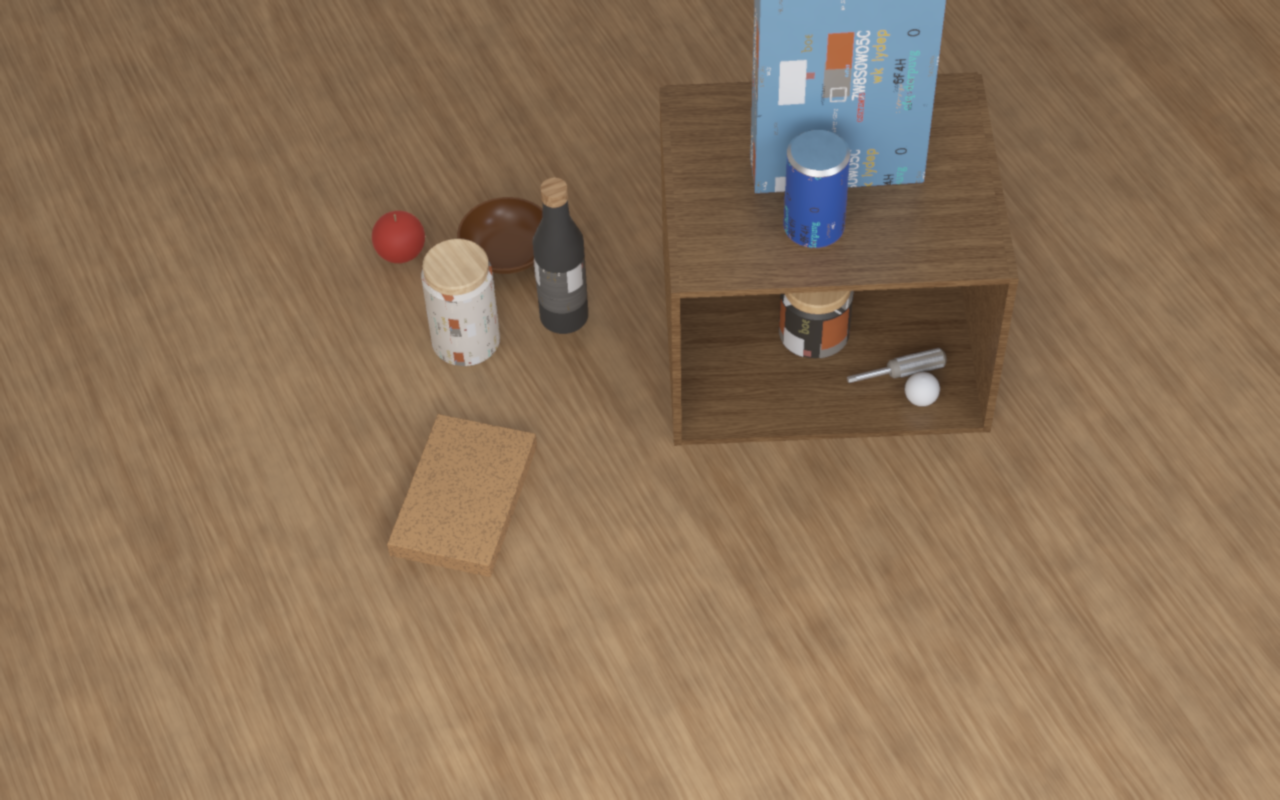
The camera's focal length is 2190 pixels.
far object the can near (816, 188) vs the spot at pixel (905, 314) = the spot at pixel (905, 314)
camera depth of the box near (463, 495) = 2.48m
depth reading for the screwdriver near (907, 365) = 2.57m
